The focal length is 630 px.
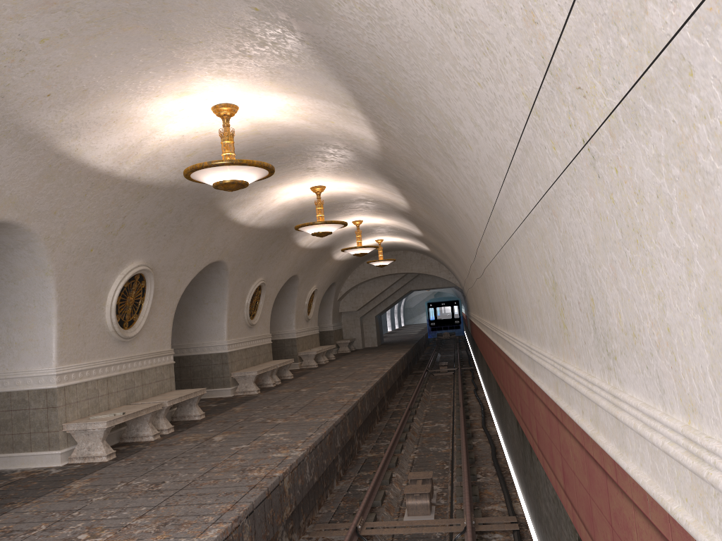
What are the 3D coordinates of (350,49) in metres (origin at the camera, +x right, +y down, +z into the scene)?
(-0.08, -1.56, 4.40)

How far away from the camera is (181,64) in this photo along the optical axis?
581 centimetres

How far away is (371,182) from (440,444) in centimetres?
536

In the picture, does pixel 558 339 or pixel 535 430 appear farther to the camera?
pixel 535 430

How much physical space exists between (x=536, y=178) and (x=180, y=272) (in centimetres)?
929

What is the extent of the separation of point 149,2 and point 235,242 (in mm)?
8143

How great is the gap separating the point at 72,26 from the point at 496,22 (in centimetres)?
404

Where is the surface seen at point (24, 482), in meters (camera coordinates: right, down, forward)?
(-3.80, 2.40, 7.05)

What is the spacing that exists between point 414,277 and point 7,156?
2230 centimetres

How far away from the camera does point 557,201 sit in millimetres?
2366

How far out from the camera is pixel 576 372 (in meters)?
2.76

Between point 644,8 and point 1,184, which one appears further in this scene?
point 1,184

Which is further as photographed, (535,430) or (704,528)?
(535,430)

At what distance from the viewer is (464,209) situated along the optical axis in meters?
6.40

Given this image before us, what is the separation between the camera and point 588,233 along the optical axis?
6.74 feet

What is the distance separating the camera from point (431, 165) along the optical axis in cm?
618

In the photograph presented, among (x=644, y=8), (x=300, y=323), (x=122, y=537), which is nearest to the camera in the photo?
(x=644, y=8)

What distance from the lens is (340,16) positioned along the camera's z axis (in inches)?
152

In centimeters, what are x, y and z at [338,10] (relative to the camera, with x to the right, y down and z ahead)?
(-14, -157, 377)

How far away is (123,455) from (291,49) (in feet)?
19.0

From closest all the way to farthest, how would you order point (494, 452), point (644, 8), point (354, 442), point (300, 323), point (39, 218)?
point (644, 8) → point (39, 218) → point (494, 452) → point (354, 442) → point (300, 323)

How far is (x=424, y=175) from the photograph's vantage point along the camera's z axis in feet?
23.9

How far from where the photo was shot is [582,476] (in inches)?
120
